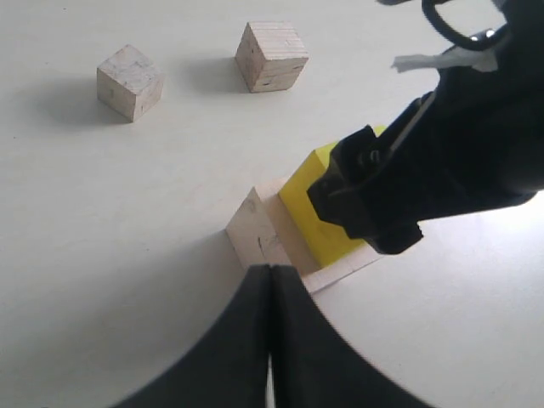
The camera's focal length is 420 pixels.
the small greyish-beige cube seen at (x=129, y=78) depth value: 343 mm.
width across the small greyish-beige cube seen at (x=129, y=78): 52 mm.
